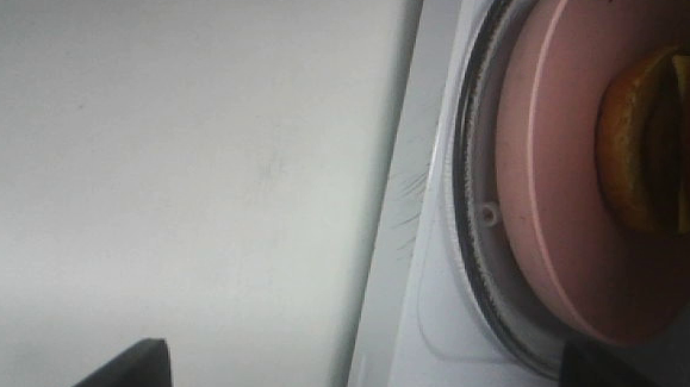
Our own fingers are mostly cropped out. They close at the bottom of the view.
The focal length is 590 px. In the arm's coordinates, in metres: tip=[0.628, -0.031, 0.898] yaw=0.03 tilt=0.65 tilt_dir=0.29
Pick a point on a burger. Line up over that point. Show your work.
Burger: pixel (672, 142)
Going straight down, the gripper lands at: (140, 243)
Offset right in the image ≈ 0.246 m
Offset up in the image ≈ 0.037 m
Image right, in the arm's axes = (cos(yaw), sin(yaw)) = (cos(0.03), sin(0.03)) = (1.000, 0.030)
Image up, in the arm's axes = (-sin(yaw), cos(yaw)) = (-0.030, 1.000)
Move = offset right * image right + offset up * image up = 0.246 * (1.000, 0.030) + 0.037 * (-0.030, 1.000) = (0.245, 0.044) m
New position = tip + move = (0.628, -0.031) + (0.245, 0.044) = (0.873, 0.013) m
Distance to move = sqrt(0.245^2 + 0.044^2) = 0.249 m
Already lined up (within 0.02 m)? 0.249 >= 0.02, so no
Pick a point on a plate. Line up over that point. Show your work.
Plate: pixel (571, 178)
Going straight down, the gripper lands at: (140, 243)
Offset right in the image ≈ 0.211 m
Offset up in the image ≈ 0.018 m
Image right, in the arm's axes = (cos(yaw), sin(yaw)) = (cos(0.03), sin(0.03)) = (1.000, 0.030)
Image up, in the arm's axes = (-sin(yaw), cos(yaw)) = (-0.030, 1.000)
Move = offset right * image right + offset up * image up = 0.211 * (1.000, 0.030) + 0.018 * (-0.030, 1.000) = (0.210, 0.024) m
New position = tip + move = (0.628, -0.031) + (0.210, 0.024) = (0.838, -0.007) m
Distance to move = sqrt(0.210^2 + 0.024^2) = 0.211 m
Already lined up (within 0.02 m)? 0.211 >= 0.02, so no
